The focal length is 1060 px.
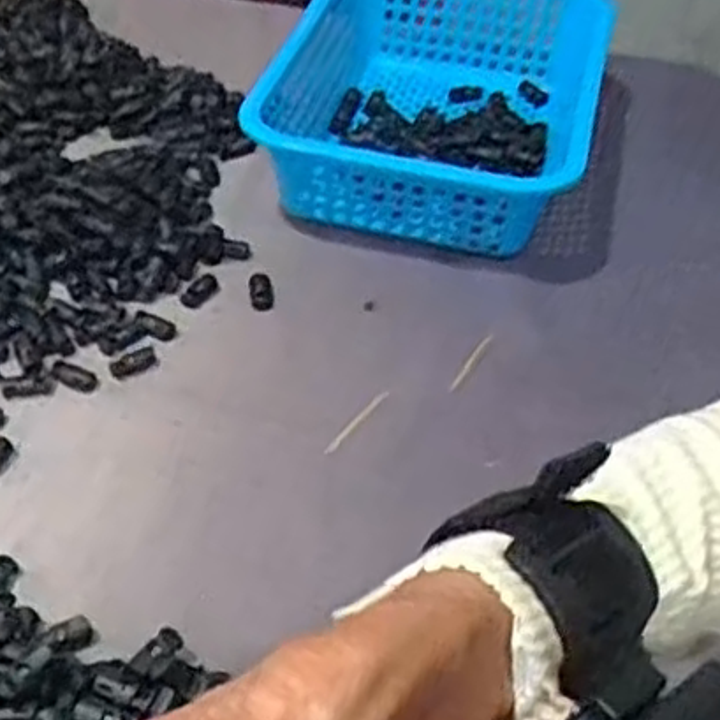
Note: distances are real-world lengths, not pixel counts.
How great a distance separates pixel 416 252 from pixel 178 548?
0.29 metres

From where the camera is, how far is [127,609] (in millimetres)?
496

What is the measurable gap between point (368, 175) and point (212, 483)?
0.23 m

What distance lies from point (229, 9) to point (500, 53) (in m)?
0.25

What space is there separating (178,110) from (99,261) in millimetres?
177

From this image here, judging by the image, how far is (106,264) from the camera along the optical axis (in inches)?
26.50

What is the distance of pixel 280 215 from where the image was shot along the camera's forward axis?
741 mm

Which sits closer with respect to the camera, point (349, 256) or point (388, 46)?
point (349, 256)

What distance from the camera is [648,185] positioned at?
0.92 meters

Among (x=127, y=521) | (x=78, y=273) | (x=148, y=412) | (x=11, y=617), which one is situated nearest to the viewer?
(x=11, y=617)

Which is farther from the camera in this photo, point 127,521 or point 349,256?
point 349,256

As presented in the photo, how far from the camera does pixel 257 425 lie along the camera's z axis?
0.60 m

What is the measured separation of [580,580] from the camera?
0.26 m

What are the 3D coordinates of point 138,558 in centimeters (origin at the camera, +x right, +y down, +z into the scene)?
(-11.1, 10.0, 52.3)

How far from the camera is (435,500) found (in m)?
0.56

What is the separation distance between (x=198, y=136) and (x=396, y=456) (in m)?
0.33

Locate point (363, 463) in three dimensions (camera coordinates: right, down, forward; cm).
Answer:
(0.2, 5.6, 57.4)

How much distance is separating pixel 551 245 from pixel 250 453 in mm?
280

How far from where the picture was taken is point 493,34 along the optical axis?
0.89 meters

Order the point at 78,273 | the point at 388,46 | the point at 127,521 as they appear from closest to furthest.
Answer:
the point at 127,521 < the point at 78,273 < the point at 388,46

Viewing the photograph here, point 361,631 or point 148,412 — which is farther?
point 148,412

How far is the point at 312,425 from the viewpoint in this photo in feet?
1.96

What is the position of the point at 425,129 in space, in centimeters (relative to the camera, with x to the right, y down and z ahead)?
(4.9, -17.4, 81.6)
